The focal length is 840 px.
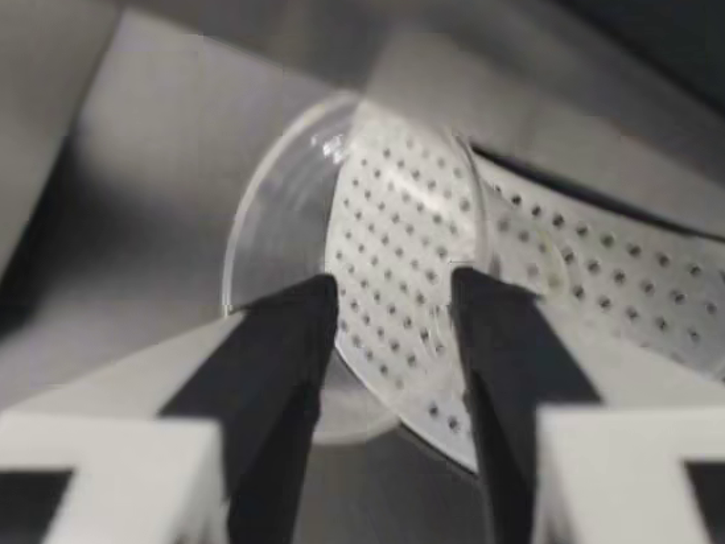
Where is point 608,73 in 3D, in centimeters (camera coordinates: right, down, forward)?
(2.6, -2.1, 8.9)

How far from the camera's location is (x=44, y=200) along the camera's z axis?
1.871 feet

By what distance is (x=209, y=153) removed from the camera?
0.445 metres

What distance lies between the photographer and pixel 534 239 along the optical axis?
26.4 cm

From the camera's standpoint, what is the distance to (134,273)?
471 mm

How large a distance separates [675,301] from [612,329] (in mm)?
20

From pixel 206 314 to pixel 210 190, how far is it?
6.7 centimetres

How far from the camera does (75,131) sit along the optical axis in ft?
1.836

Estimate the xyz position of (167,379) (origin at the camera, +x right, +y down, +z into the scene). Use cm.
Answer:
(-1.8, 1.0, 7.8)

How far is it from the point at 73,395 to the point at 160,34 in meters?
0.473

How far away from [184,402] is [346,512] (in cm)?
27.0

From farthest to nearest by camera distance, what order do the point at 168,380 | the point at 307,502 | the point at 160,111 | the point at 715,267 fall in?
1. the point at 160,111
2. the point at 307,502
3. the point at 715,267
4. the point at 168,380

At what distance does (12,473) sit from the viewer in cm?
6.1

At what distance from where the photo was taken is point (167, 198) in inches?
18.29

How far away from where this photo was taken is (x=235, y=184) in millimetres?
424

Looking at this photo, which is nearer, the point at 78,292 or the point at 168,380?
the point at 168,380

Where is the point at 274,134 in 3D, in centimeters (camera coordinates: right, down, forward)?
(-4.3, -6.7, 41.1)

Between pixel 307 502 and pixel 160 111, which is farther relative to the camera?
pixel 160 111

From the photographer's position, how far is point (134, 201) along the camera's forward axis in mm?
489

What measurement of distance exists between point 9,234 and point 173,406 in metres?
0.562

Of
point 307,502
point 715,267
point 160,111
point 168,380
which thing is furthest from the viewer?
point 160,111

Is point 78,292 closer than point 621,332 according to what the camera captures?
No

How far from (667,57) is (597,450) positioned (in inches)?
1.87
